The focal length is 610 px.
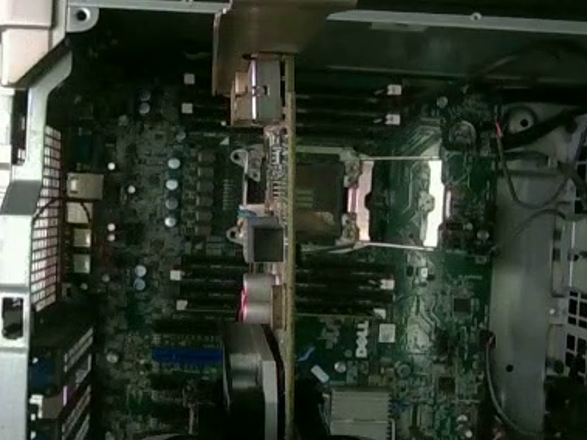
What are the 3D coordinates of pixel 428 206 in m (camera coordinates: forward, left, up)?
(0.421, -0.089, 0.009)

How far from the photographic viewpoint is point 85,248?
411 millimetres

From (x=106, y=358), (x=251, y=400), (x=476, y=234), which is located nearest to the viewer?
(x=251, y=400)

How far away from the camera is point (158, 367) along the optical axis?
0.434 m

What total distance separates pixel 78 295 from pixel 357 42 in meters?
0.249

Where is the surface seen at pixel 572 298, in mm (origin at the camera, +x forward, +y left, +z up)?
(476, -205, -58)

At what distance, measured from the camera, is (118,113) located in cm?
42.5

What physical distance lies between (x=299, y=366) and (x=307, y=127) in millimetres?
173

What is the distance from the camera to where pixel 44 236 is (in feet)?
1.170

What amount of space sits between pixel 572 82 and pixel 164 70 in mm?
284

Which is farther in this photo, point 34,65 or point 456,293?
point 456,293

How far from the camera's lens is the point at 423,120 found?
455 mm

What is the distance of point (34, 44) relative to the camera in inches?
10.88

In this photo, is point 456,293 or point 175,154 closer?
point 175,154

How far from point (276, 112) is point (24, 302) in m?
0.195

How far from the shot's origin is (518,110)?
479mm

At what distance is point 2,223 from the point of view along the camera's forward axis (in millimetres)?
273

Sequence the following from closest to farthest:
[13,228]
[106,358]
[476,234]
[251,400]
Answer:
1. [251,400]
2. [13,228]
3. [106,358]
4. [476,234]

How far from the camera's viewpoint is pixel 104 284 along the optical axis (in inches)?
16.76

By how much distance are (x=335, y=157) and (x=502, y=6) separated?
0.548ft

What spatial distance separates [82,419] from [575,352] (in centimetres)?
35.5

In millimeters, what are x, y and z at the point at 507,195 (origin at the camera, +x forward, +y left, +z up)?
(472, -157, 18)

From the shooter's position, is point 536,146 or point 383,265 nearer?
point 383,265
